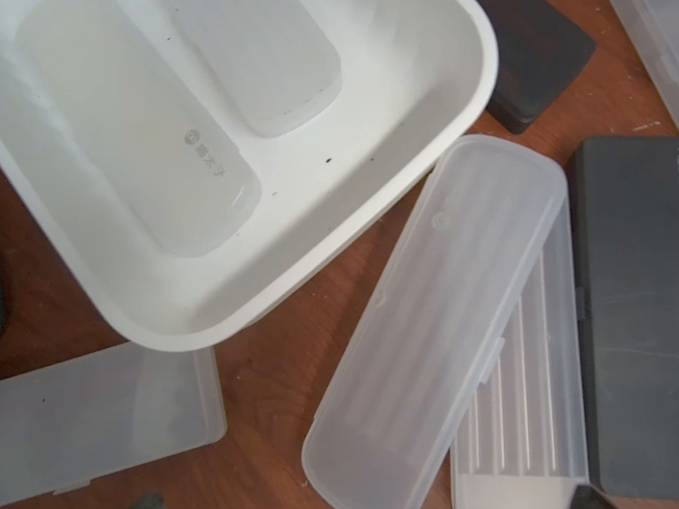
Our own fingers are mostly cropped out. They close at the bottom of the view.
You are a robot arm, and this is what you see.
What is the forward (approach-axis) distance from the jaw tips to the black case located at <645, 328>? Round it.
13 cm
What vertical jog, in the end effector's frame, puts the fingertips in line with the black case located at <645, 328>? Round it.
down: 5 cm
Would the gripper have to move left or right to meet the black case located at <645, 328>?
right
